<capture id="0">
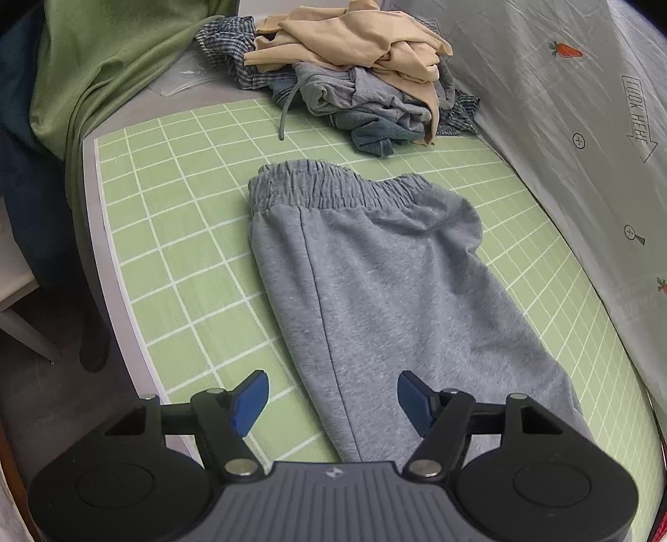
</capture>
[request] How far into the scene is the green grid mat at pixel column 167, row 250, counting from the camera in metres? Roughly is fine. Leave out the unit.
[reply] 0.24
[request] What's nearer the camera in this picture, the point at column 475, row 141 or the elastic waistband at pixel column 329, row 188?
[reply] elastic waistband at pixel column 329, row 188
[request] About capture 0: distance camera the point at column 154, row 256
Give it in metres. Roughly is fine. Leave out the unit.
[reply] 0.23
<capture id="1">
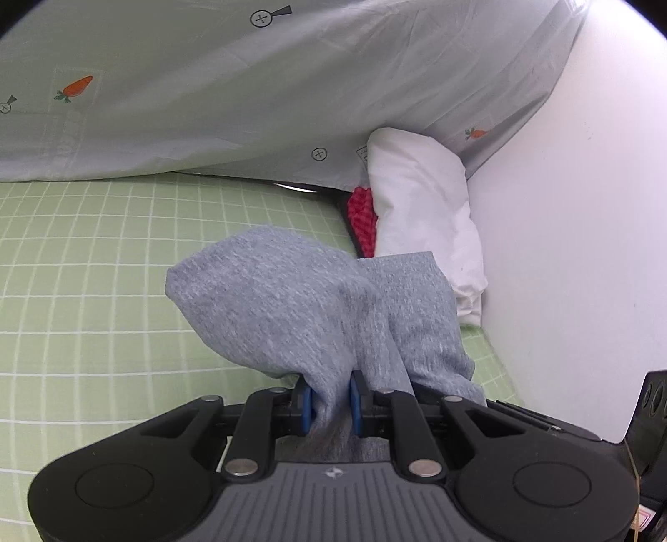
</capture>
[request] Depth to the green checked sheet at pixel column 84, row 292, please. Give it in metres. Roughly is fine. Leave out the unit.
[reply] 0.26
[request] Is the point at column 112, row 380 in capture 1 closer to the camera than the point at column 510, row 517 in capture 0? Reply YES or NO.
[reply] NO
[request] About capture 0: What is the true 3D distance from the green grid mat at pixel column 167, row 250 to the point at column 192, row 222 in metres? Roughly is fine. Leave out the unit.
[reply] 0.04
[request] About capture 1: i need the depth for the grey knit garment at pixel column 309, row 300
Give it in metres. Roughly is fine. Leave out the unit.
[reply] 0.13
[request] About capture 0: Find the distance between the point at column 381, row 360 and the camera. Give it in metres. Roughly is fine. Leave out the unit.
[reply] 0.24
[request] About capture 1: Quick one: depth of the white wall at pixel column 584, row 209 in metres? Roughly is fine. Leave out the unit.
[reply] 0.40
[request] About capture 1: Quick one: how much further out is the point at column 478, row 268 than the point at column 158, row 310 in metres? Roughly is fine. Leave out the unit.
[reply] 0.21
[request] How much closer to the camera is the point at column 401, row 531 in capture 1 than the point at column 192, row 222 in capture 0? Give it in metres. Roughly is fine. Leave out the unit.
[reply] 0.21
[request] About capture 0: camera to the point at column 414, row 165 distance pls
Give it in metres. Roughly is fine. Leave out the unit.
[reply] 0.40
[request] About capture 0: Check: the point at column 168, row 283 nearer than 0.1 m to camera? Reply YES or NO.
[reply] NO
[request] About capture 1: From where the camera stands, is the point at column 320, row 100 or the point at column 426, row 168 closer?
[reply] point at column 320, row 100
